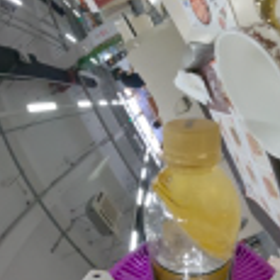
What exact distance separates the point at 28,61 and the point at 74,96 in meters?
3.022

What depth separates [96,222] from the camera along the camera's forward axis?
4115mm

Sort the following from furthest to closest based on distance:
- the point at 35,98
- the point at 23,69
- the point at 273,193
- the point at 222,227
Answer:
1. the point at 35,98
2. the point at 23,69
3. the point at 273,193
4. the point at 222,227

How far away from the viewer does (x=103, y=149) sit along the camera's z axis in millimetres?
7254

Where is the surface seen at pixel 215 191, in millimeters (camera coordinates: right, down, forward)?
(32, 22, 86)

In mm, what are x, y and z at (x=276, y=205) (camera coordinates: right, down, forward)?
(236, 115, 306)

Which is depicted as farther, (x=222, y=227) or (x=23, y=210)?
(x=23, y=210)

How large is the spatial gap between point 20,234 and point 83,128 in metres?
4.397

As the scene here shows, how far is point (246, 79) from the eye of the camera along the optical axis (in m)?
0.116

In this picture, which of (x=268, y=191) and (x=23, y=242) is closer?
(x=268, y=191)

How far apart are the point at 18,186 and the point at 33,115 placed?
1921 millimetres

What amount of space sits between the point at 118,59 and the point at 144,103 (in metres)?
1.881

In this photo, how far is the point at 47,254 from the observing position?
3064mm

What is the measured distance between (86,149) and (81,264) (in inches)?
134.96

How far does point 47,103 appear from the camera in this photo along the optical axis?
399.6cm

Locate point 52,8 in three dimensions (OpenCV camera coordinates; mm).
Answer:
(-3661, -4874, 6204)

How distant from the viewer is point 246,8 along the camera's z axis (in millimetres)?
139

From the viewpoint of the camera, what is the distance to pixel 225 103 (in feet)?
1.076

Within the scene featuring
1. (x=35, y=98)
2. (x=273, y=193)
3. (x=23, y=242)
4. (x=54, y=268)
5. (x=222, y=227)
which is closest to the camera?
(x=222, y=227)

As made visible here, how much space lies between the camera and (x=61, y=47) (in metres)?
6.468

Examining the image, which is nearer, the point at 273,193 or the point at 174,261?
the point at 174,261

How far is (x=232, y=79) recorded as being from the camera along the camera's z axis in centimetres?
12.7

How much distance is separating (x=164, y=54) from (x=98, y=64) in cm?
721.0
